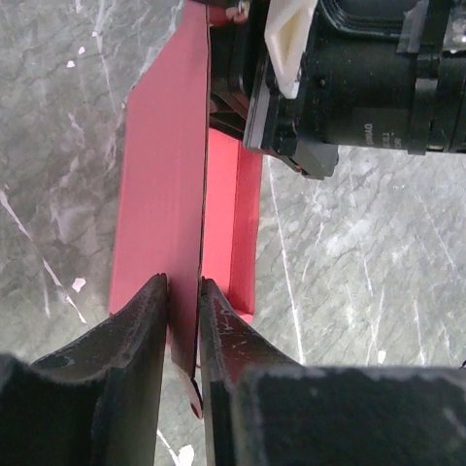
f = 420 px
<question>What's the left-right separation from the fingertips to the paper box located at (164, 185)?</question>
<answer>9 millimeters to the left</answer>
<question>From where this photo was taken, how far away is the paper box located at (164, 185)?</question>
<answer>about 165 millimeters</answer>
